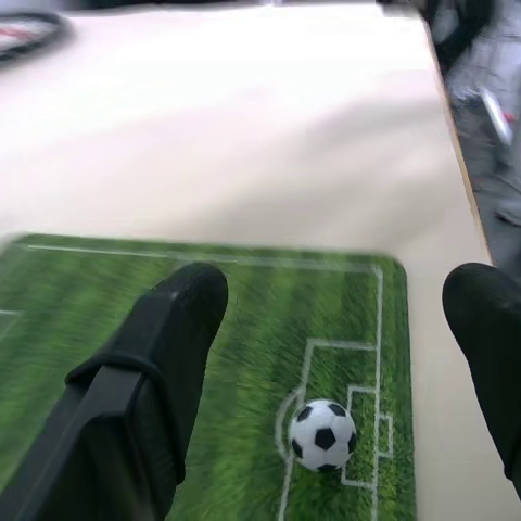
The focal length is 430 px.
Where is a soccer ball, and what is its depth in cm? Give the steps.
Location: (321, 428)
Edges: (322, 399), (322, 471)
Apparent size = 471 - 399 = 72 px
Physical size ≈ 2.3 cm
Depth = focal length × physical size / apparent size = 430 × 2.3 / 72 = 13.7 cm
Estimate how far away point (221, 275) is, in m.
0.107
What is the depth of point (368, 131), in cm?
34.7
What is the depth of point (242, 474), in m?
0.148
